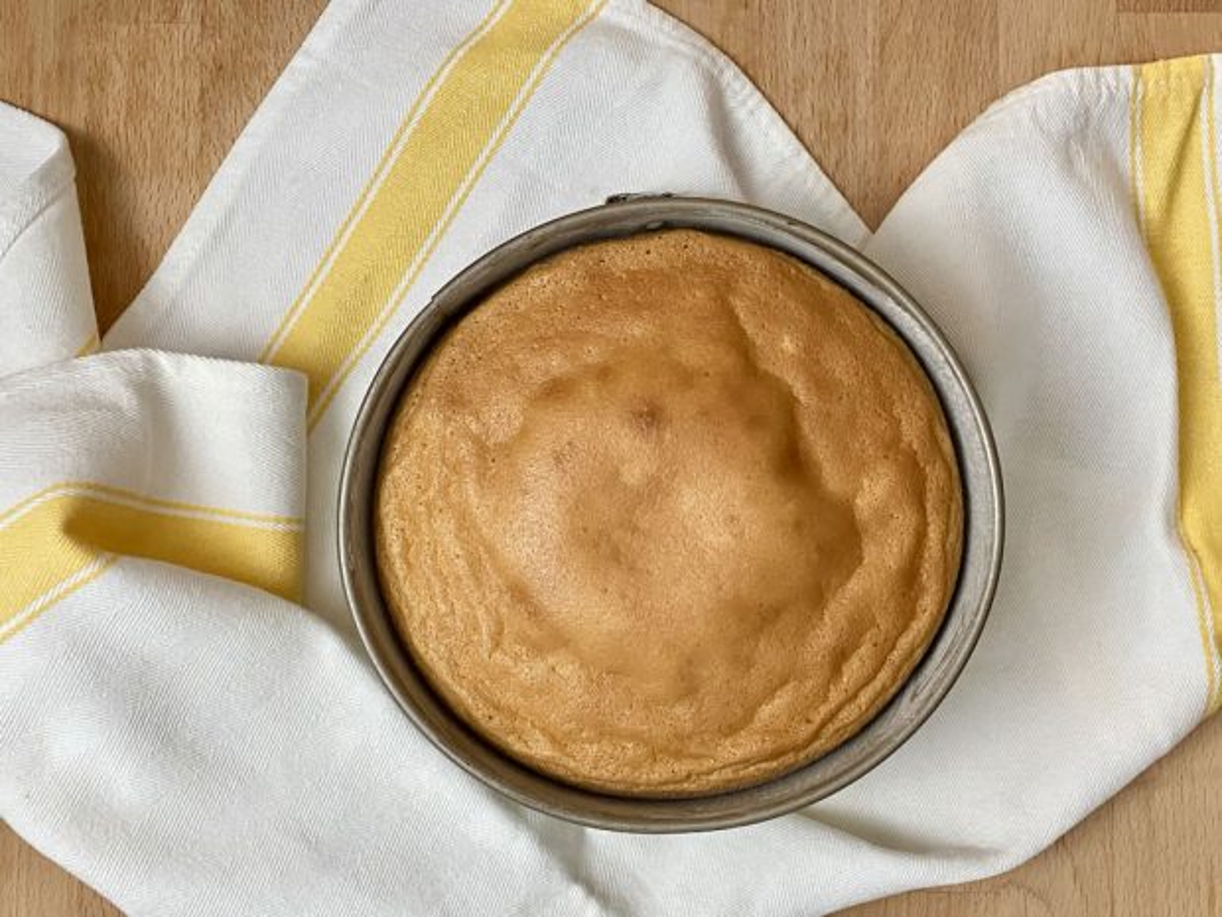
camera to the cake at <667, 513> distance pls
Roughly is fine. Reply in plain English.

The cake at <667, 513> lies at roughly 736 millimetres from the camera.

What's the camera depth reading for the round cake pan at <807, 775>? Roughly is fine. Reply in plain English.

The camera sees the round cake pan at <807, 775> at a depth of 793 millimetres.

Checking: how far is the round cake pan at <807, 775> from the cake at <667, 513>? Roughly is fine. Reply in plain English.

Measured point to point, the round cake pan at <807, 775> and the cake at <667, 513> are 127 millimetres apart.

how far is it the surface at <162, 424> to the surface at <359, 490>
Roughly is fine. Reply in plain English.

The segment joining the surface at <162, 424> and the surface at <359, 490> has a length of 127 millimetres.

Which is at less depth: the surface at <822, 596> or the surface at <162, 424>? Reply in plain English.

Of the surface at <822, 596> and the surface at <162, 424>, nearest the camera position is the surface at <822, 596>.

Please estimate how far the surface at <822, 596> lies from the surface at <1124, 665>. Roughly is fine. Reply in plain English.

The straight-line distance between the surface at <822, 596> and the surface at <1124, 665> is 223 millimetres.

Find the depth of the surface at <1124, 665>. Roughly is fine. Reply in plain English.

The camera sees the surface at <1124, 665> at a depth of 910 millimetres.

